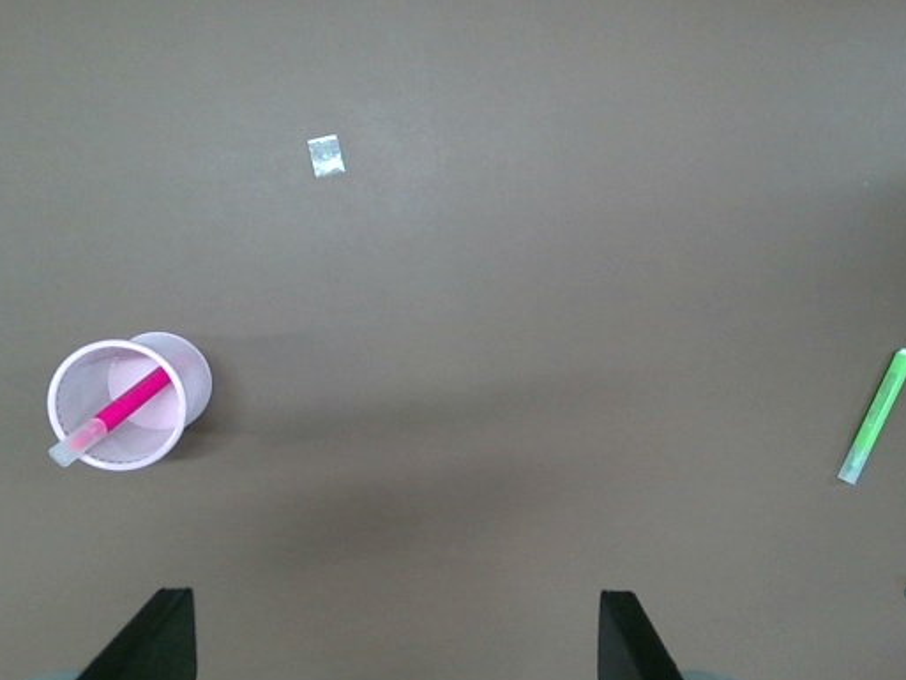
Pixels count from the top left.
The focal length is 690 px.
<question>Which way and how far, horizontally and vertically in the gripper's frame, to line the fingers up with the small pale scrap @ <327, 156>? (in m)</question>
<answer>In the tool frame, pointing the fingers straight at the small pale scrap @ <327, 156> calls for a shift of 0.082m to the left and 0.179m up.</answer>
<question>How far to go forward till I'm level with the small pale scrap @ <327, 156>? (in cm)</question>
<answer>Approx. 39.4cm.</answer>
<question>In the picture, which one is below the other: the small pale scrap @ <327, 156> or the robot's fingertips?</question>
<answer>In the picture, the robot's fingertips are below the small pale scrap @ <327, 156>.</answer>
